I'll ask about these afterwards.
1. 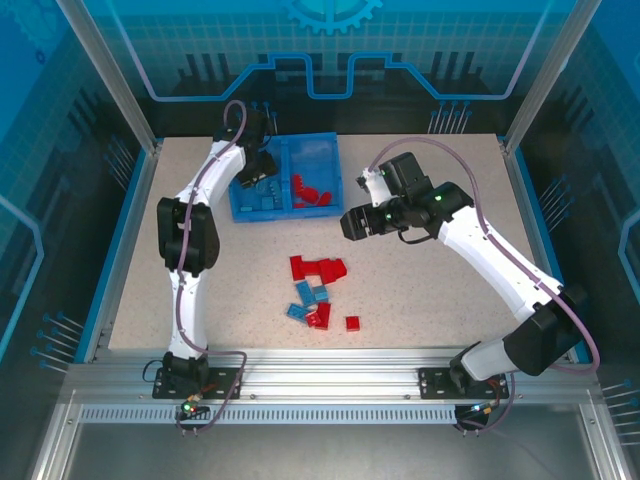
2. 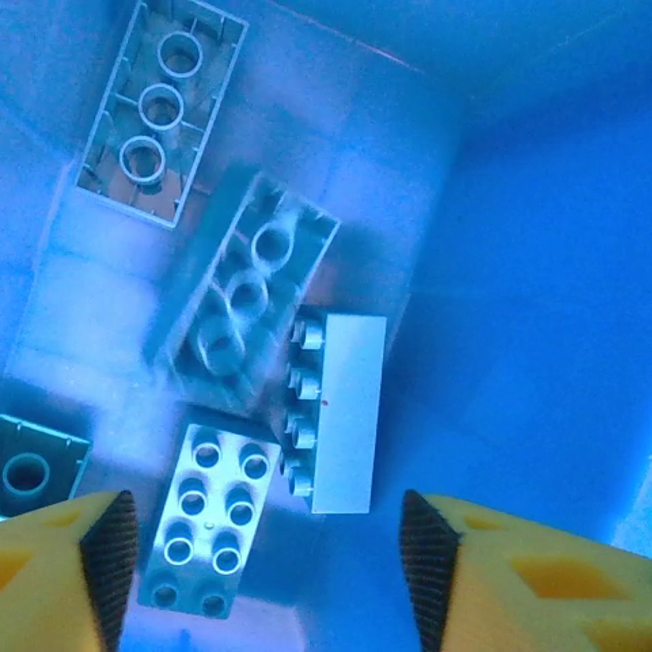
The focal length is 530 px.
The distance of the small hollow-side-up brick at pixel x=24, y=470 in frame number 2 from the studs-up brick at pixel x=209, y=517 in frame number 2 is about 0.060m.
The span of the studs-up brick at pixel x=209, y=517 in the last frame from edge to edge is 0.031m.
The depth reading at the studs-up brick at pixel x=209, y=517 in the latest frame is 0.171m.
